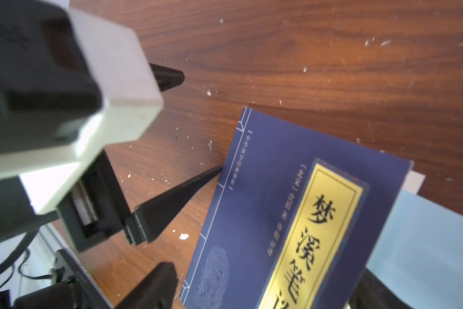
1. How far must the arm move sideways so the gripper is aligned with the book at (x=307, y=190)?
right: 1 inch
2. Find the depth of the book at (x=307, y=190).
5 inches
